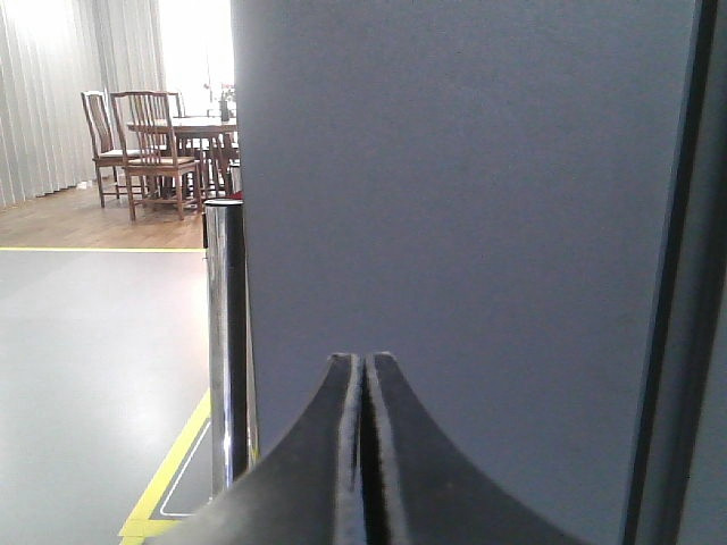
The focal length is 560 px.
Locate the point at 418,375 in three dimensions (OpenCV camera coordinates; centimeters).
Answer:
(5.3, 11.9, 55.3)

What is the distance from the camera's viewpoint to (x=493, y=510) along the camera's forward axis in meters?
0.065

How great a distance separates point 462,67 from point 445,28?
34mm

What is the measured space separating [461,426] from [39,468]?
1.524 meters

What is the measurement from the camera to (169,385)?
1.967 m

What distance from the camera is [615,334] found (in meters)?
0.535

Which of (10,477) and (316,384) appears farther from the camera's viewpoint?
(10,477)

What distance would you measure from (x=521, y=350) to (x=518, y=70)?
10.11 inches

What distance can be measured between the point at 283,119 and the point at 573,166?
257 mm

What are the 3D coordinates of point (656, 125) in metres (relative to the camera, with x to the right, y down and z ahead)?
(0.245, -0.109, 0.478)

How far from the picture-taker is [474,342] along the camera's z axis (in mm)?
542

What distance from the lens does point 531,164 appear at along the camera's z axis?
1.623ft

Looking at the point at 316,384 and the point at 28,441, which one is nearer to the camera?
the point at 316,384

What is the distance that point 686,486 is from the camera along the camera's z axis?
1.909 feet

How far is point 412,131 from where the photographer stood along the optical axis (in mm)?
493

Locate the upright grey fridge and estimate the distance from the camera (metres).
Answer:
(477,227), 0.513 metres

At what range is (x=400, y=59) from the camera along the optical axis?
1.570 feet

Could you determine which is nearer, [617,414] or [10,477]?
[617,414]
